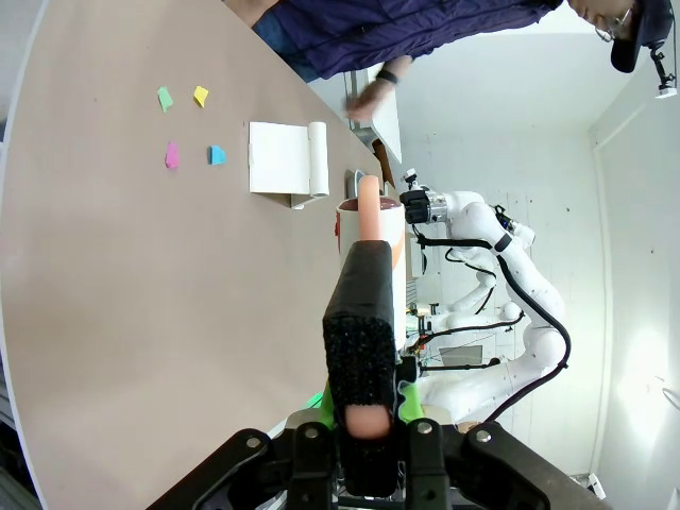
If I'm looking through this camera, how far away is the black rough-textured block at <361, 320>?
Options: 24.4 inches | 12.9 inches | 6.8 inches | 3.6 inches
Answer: 3.6 inches
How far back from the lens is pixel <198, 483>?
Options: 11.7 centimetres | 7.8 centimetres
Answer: 7.8 centimetres
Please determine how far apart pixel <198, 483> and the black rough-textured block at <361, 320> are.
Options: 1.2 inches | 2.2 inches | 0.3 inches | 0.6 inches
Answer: 2.2 inches
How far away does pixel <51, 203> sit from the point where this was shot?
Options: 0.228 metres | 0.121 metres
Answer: 0.228 metres
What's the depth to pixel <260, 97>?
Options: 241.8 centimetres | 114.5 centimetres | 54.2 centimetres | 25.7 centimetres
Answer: 54.2 centimetres
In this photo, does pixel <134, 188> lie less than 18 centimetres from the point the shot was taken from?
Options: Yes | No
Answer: No
